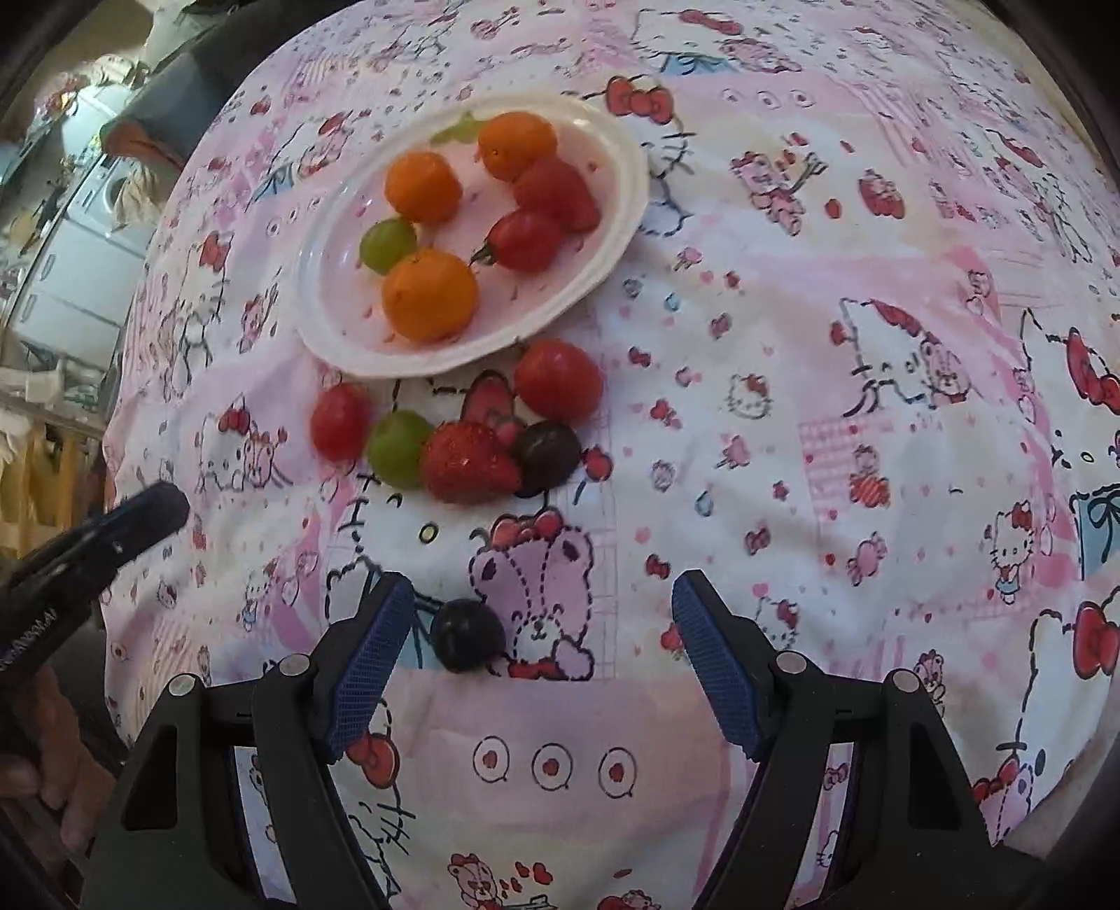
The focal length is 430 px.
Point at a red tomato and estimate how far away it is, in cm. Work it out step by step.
Position in the image: (558, 380)
Edge pixels: (523, 357), (597, 407)
Apparent size = sqrt((597 - 523)^2 + (407 - 357)^2) = 89 px
Real size ≈ 3.2 cm
Depth = focal length * real size / apparent size = 430 * 3.2 / 89 = 15.5 cm
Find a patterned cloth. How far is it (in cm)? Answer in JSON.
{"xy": [849, 333], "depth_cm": 12.6}
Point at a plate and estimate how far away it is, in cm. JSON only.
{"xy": [344, 327], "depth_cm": 19.9}
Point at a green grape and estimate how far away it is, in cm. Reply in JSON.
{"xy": [390, 238], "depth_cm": 19.2}
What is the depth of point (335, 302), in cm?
20.7
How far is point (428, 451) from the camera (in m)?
0.15
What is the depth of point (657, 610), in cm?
13.4
